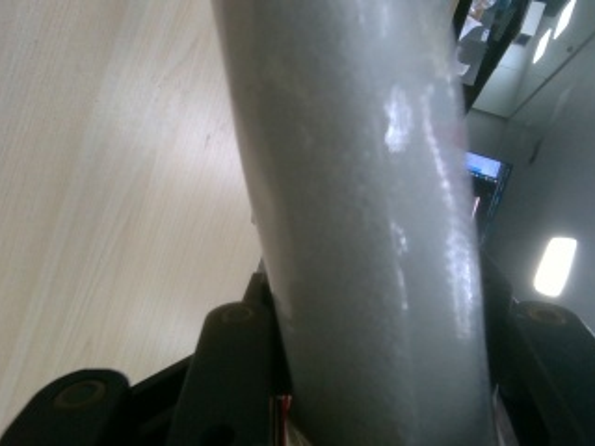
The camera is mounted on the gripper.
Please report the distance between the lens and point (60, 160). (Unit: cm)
22.0
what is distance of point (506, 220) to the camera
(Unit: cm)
342.2
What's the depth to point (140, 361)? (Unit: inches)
14.9
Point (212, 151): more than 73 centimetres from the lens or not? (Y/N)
N
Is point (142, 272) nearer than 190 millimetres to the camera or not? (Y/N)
N
